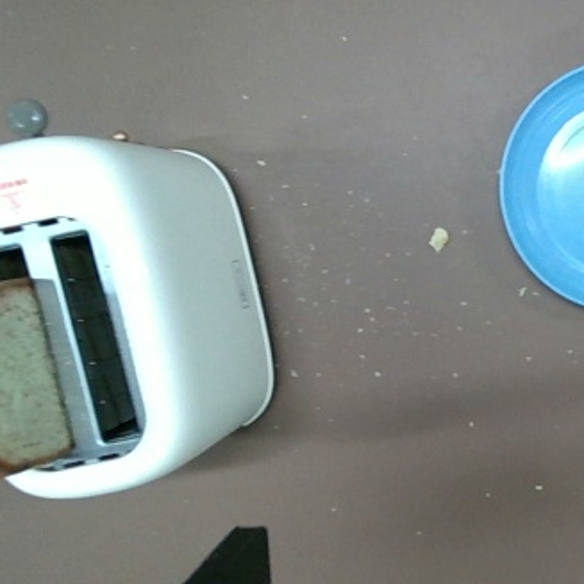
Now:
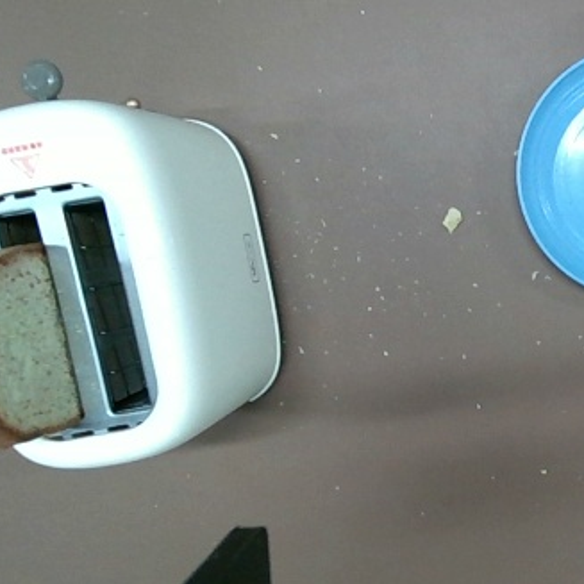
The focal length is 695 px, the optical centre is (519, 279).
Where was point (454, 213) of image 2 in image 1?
[440, 233]
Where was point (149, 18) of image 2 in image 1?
[136, 52]
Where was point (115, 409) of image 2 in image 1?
[105, 439]
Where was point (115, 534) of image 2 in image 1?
[115, 562]
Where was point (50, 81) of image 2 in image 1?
[35, 118]
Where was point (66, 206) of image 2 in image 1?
[53, 240]
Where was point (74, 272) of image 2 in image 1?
[62, 304]
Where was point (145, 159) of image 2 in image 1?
[129, 192]
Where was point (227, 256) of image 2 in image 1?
[215, 283]
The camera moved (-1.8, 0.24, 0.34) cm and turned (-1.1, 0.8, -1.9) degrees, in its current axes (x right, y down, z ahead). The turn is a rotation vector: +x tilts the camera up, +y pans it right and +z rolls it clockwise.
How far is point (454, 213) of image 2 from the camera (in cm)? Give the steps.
Match in image 1: (440, 233)
Lens distortion: small
Without the rotation = (440, 233) rotated by (1.1, -0.8, 1.9) degrees = (432, 217)
Shift in x = 432 - 454 = -22 px
Pixels from centre = 432 - 519 = -87 px
Depth = (focal length * move right - pixels from centre * move ahead) / shift = (695 * (-1.8) - (-87) * 0.34) / (-22) = (-1251 - (-29.58)) / (-22) = -1221.42 / (-22) = 55.5 cm
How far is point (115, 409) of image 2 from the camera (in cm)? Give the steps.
Match in image 1: (105, 439)
Lens distortion: small
Without the rotation = (105, 439) rotated by (1.1, -0.8, 1.9) degrees = (89, 412)
Shift in x = 89 - 115 = -26 px
Pixels from centre = 89 - 519 = -430 px
Depth = (focal length * move right - pixels from centre * move ahead) / shift = (695 * (-1.8) - (-430) * 0.34) / (-26) = (-1251 - (-146.2)) / (-26) = -1104.8 / (-26) = 42.5 cm
